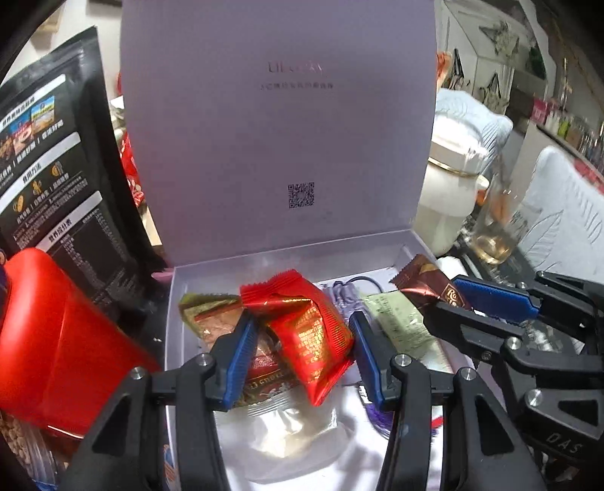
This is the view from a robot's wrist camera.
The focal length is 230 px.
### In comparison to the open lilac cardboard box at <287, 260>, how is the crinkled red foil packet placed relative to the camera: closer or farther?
Closer.

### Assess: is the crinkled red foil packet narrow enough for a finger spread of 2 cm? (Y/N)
N.

